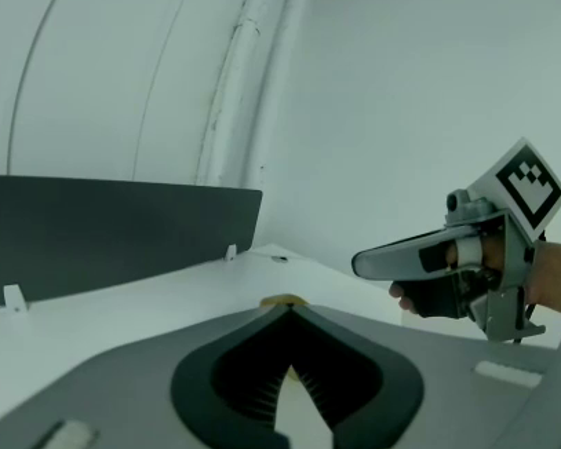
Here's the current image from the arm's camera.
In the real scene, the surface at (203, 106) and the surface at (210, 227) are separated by 15 inches, point to point.
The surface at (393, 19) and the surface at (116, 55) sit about 42 inches from each other.
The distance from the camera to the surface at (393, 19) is 23 inches.
